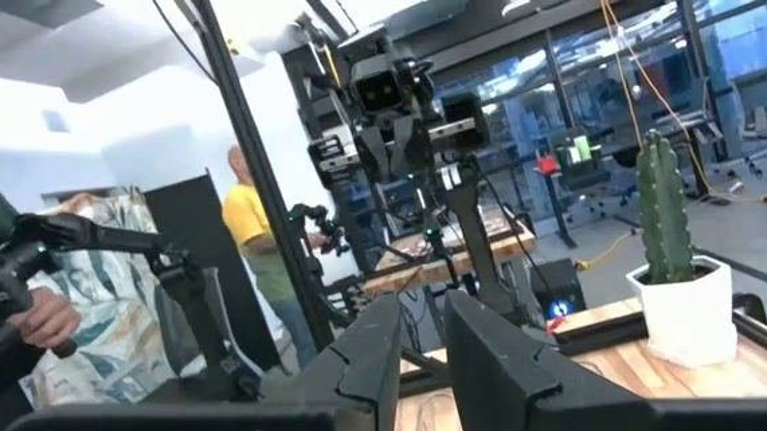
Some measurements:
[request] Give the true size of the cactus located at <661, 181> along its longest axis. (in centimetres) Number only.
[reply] 24.0
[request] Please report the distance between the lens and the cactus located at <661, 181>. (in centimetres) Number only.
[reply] 65.3
